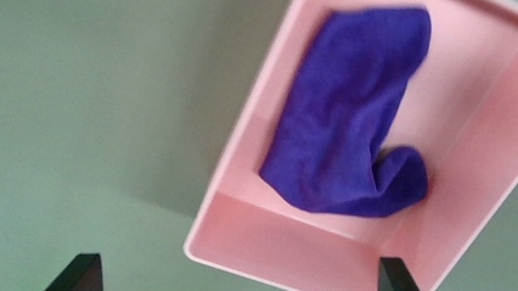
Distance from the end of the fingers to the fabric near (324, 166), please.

320 millimeters.

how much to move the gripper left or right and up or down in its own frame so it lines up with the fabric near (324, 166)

Right 62 millimeters and down 48 millimeters.

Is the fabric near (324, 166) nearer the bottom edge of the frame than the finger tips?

No.

